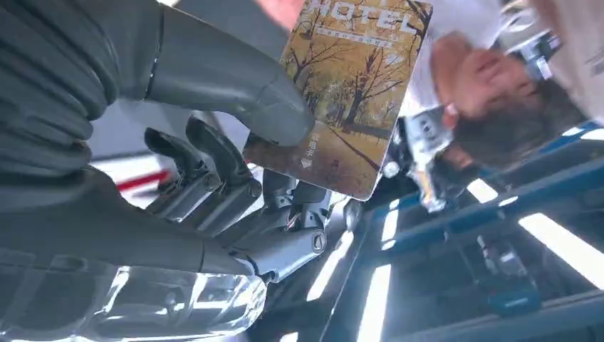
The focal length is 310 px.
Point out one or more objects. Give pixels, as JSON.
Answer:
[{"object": "card", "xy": [345, 85]}]

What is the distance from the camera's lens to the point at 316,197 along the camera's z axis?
5.21 inches
